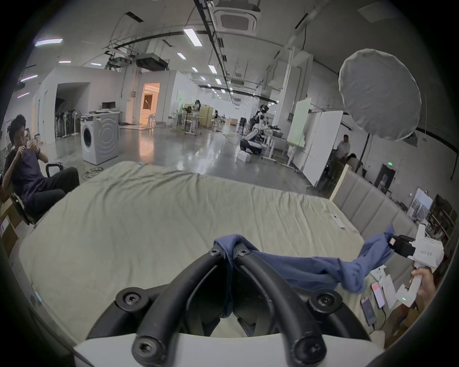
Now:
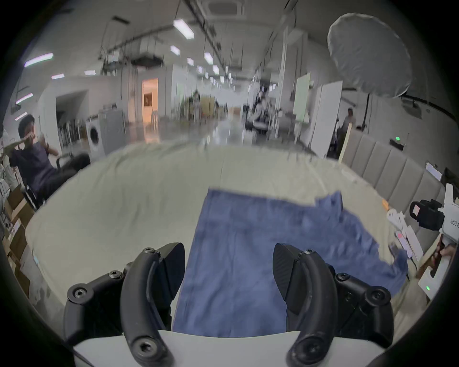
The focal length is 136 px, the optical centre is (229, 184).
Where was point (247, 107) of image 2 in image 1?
[244, 120]
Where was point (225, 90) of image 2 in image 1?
[225, 102]
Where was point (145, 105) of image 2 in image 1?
[144, 107]
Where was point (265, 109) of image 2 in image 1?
[262, 129]
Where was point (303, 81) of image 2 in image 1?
[303, 104]
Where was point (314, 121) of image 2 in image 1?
[309, 146]
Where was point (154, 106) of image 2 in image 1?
[153, 110]
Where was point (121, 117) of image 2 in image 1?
[117, 122]
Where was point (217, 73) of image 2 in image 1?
[219, 84]
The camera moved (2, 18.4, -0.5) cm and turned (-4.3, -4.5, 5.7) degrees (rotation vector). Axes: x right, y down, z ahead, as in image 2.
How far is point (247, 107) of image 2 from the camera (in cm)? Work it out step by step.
In image 1: (244, 120)
Lens distortion: too large to triangulate
Depth by eye ≈ 618.3 cm
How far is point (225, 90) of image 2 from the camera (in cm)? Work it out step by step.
In image 1: (225, 102)
Lens distortion: too large to triangulate
Depth by eye ≈ 587.7 cm
